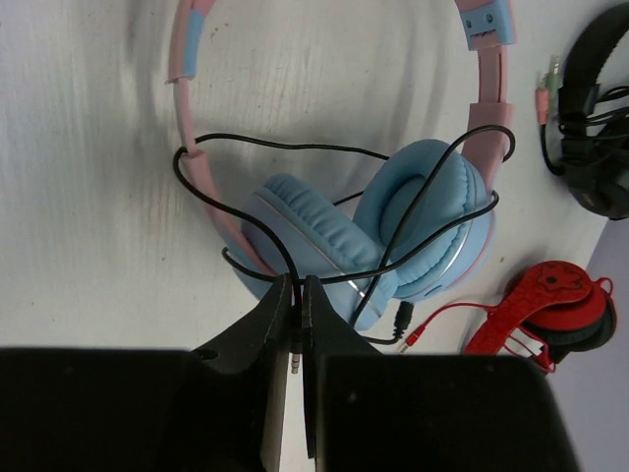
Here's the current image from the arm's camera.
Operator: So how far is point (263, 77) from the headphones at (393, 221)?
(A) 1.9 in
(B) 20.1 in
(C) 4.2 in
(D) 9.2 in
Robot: C
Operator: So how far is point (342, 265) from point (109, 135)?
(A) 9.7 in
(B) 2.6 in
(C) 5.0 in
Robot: C
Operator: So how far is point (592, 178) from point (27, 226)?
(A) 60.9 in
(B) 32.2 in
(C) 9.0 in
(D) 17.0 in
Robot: D
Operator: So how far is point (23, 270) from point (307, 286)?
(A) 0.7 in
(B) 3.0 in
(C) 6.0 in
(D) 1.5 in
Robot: C
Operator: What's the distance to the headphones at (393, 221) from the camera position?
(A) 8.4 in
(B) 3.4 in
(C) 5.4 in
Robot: A
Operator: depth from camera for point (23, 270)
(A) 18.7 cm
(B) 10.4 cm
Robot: A
